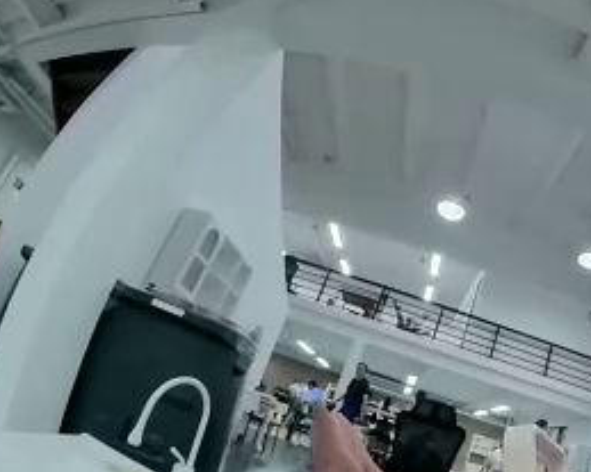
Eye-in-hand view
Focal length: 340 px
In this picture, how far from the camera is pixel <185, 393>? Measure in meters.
1.213 m.
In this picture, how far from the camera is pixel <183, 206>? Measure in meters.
2.871 m.
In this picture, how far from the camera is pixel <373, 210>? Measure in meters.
7.279 m.
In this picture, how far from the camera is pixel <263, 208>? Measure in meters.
3.933 m.
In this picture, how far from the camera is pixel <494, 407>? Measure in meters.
5.231 m.
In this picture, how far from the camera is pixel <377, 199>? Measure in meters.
7.168 m.
